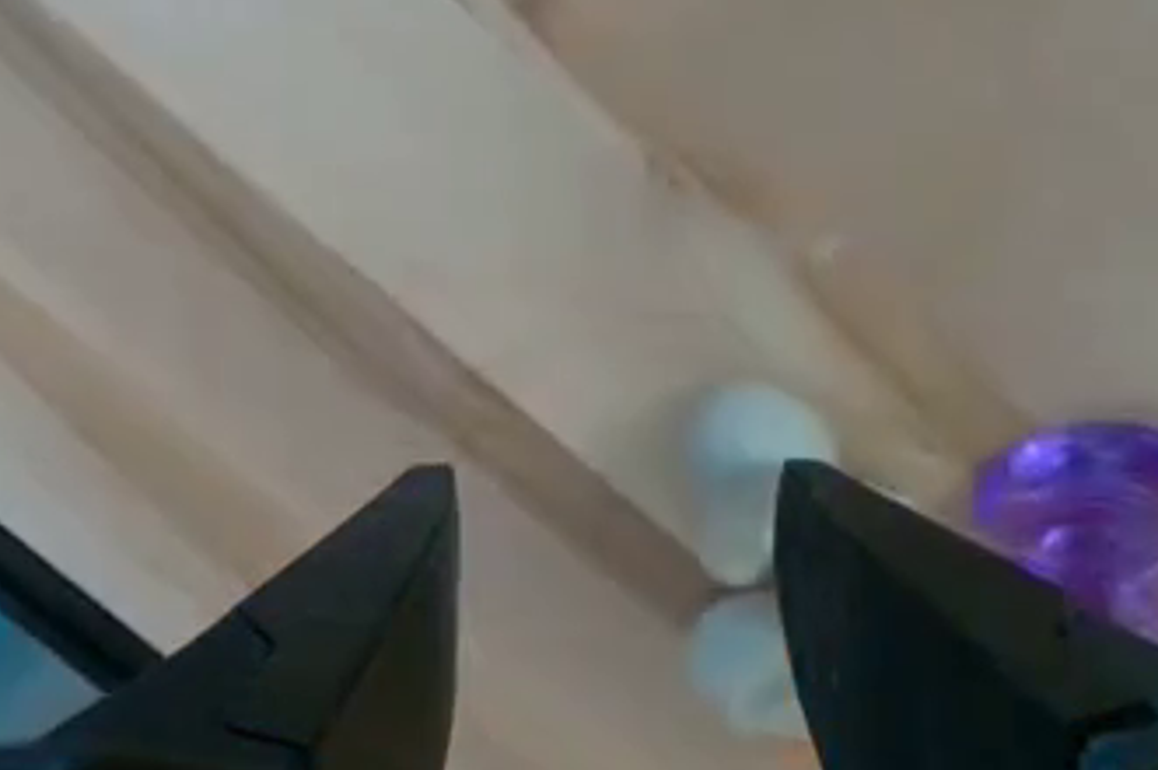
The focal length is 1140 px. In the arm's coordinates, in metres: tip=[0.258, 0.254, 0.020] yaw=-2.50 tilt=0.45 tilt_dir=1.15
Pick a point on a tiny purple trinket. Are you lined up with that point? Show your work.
Tiny purple trinket: at (1107, 505)
Spot straight below the gripper: (701, 372)
Offset right in the picture: about 0.043 m
Offset up in the picture: about -0.003 m
Picture right, in the arm's axes = (cos(yaw), sin(yaw)) = (cos(-2.50), sin(-2.50)) = (-0.801, -0.598)
Picture up, in the arm's axes = (-sin(yaw), cos(yaw)) = (0.598, -0.801)
Move = offset right * picture right + offset up * picture up = 0.043 * (-0.801, -0.598) + (-0.003) * (0.598, -0.801) = (-0.036, -0.023) m
New position = tip + move = (0.258, 0.254) + (-0.036, -0.023) = (0.222, 0.231) m
Distance to move = sqrt((-0.036)^2 + (-0.023)^2) = 0.043 m
Lined up (within 0.02 m)? 0.043 >= 0.02, so no
